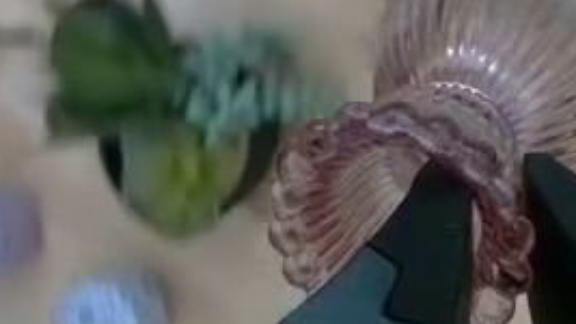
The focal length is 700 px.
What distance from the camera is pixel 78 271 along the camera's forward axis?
51.0 centimetres

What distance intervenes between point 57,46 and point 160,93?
51 mm

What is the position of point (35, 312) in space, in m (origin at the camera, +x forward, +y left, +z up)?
(0.528, 0.162, -0.097)

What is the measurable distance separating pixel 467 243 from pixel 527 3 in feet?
0.224

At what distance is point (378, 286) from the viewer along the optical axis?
0.068 meters

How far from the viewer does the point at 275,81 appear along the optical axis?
0.386 meters

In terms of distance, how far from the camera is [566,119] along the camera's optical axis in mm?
124

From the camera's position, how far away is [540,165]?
3.77 inches

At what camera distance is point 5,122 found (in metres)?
0.532

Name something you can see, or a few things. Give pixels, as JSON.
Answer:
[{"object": "ribbed pink glass holder", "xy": [477, 102]}]

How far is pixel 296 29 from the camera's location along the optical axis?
1.398 ft

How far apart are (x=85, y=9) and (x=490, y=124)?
286 millimetres

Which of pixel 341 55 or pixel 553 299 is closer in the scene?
pixel 553 299

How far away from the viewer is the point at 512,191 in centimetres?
9.5

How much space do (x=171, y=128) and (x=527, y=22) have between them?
26.8cm

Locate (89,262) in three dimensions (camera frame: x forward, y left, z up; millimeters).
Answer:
(506, 124, -63)

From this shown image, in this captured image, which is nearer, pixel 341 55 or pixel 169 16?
pixel 341 55
